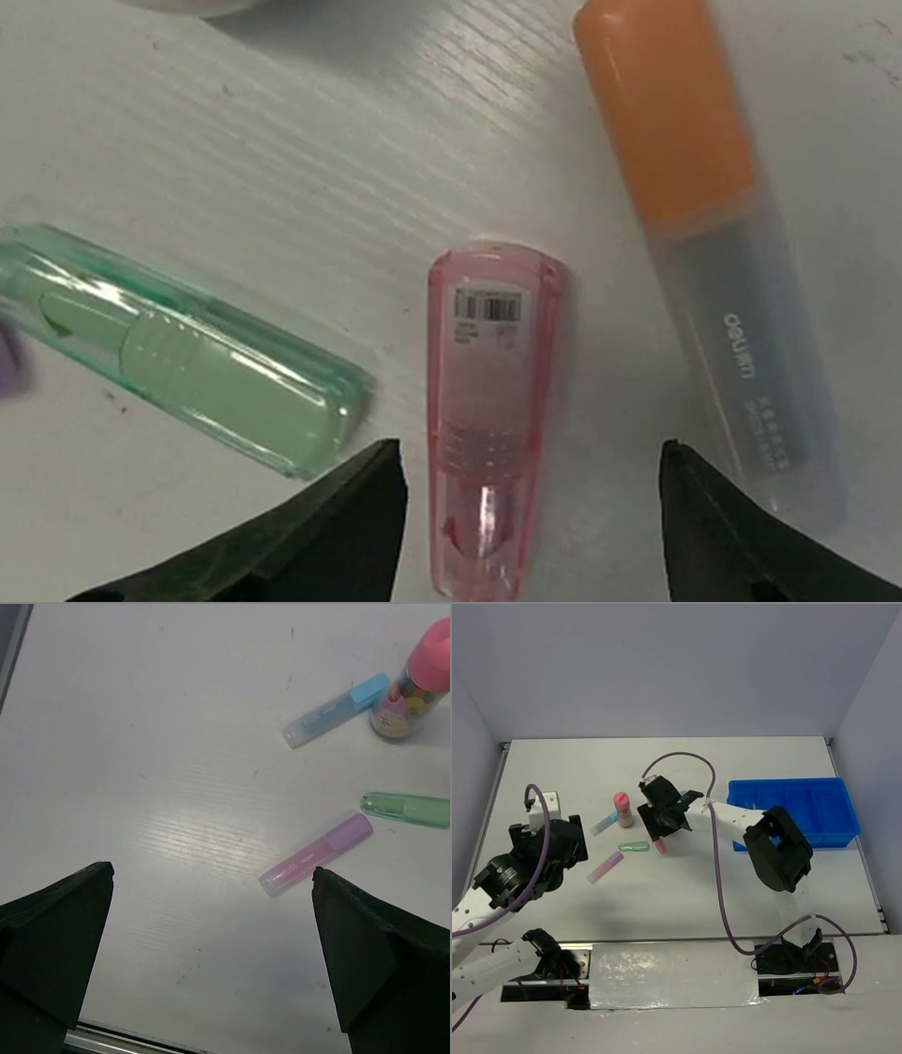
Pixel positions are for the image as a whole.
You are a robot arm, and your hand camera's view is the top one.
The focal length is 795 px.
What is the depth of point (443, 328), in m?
0.16
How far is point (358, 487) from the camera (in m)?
0.12
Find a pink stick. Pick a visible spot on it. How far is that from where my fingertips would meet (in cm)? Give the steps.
Where the fingertips would meet: at (529, 461), depth ≈ 14.9 cm
Pink stick: at (487, 423), depth ≈ 16.5 cm
Forward = object depth - fingertip depth = 16.5 - 14.9 = 1.6 cm
Right of the fingertips ≈ -0.9 cm
Down from the fingertips ≈ -0.6 cm
Total distance = sqrt(forward^2 + right^2 + down^2) = sqrt(1.6^2 + (-0.9)^2 + (-0.6)^2) = 1.9 cm
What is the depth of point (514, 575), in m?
0.18
